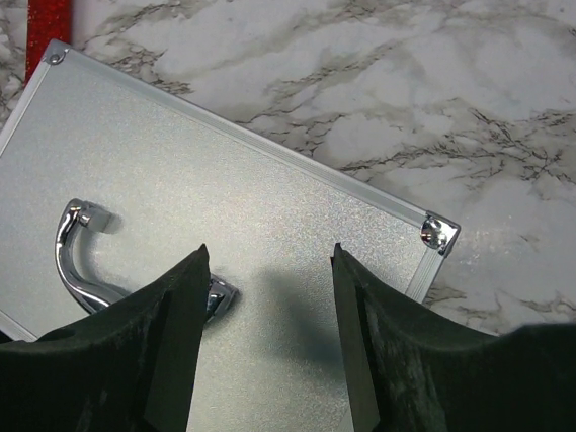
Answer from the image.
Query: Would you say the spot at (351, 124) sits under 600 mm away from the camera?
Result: Yes.
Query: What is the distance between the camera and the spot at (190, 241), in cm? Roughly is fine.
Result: 19 cm.
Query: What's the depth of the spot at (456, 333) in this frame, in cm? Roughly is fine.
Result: 7 cm.
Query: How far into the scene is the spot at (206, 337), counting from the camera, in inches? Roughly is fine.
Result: 7 in.
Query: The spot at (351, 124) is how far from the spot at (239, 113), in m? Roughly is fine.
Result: 0.11 m.
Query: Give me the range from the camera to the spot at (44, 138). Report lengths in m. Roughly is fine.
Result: 0.22 m.
